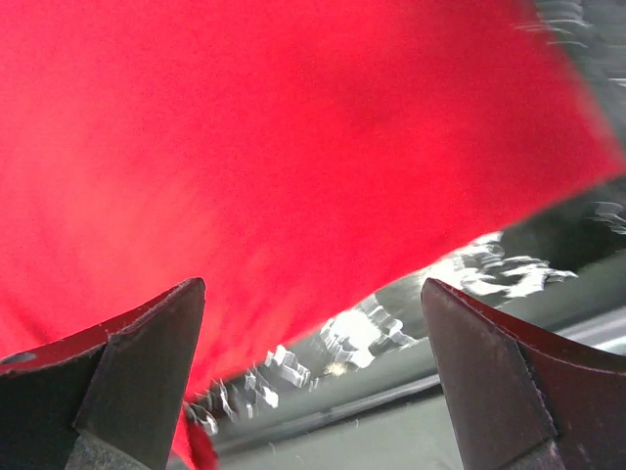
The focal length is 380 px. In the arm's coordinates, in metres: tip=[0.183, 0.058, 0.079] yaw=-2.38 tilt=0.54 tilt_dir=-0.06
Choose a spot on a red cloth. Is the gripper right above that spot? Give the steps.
Red cloth: at (291, 152)
Going straight down, the gripper lands at: (364, 216)
Offset right in the image ≈ -0.042 m
Offset up in the image ≈ 0.032 m
Image right, in the arm's axes = (cos(yaw), sin(yaw)) = (cos(-2.38), sin(-2.38)) = (-0.724, -0.690)
Image up, in the arm's axes = (-sin(yaw), cos(yaw)) = (0.690, -0.724)
Move = offset right · image right + offset up · image up = -0.042 · (-0.724, -0.690) + 0.032 · (0.690, -0.724) = (0.052, 0.006) m
Goal = tip + move = (0.183, 0.058) + (0.052, 0.006) = (0.235, 0.064) m
Distance to move = √(0.052² + 0.006²) = 0.052 m
Lined up (within 0.02 m)? 0.052 ≥ 0.02, so no
